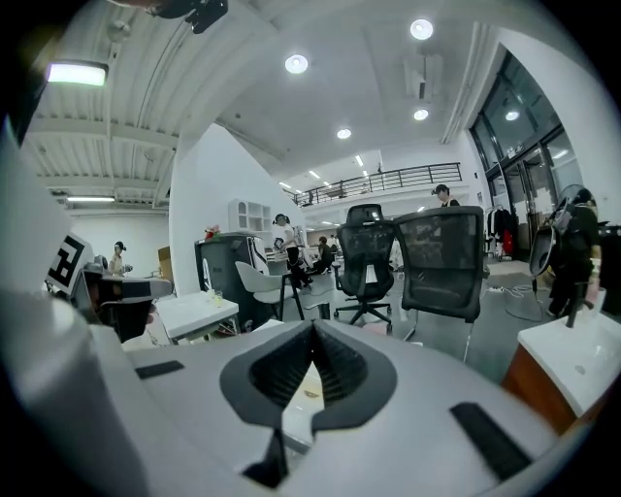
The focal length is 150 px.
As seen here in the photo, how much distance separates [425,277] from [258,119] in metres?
6.905

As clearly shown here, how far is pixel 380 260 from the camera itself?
1254 mm

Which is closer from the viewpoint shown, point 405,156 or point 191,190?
point 191,190

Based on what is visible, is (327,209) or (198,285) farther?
(327,209)

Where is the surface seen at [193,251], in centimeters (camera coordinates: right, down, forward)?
(-144.9, 2.7, 147.5)

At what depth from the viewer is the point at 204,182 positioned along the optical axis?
2204mm

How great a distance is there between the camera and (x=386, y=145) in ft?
17.083

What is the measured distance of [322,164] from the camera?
21.951ft

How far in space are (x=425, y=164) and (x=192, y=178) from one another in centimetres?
729.4

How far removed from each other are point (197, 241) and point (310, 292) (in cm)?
198.4

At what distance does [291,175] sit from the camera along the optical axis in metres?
7.360

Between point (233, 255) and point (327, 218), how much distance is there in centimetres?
571.2

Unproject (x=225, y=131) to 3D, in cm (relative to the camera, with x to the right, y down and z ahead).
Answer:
(-207.0, -277.4, 257.0)

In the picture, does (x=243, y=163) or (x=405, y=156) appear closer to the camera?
(x=243, y=163)

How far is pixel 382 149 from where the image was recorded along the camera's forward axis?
5.382m

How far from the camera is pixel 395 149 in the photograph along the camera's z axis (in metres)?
5.086

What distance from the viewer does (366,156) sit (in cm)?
583.4

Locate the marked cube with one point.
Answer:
(66, 262)
